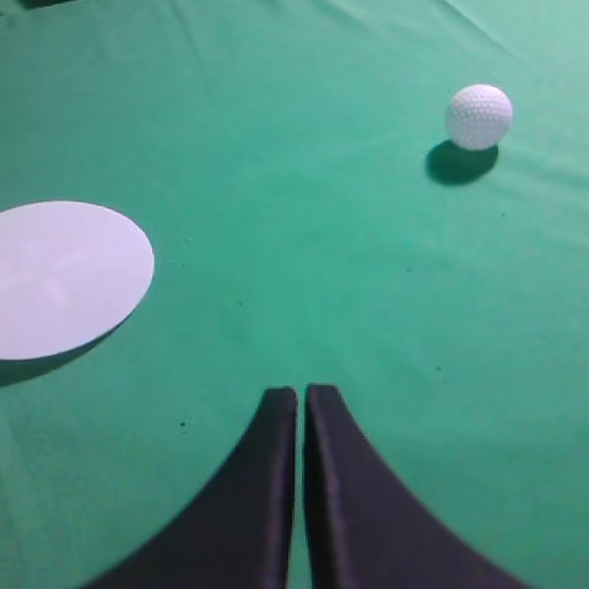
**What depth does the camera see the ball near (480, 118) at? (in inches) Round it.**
It's roughly 14 in from the lens.

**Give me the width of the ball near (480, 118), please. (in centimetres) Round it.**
That'd be about 4 cm.

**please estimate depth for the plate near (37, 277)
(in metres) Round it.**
Its depth is about 0.33 m.

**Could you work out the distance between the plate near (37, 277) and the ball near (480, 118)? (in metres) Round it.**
They're about 0.27 m apart.

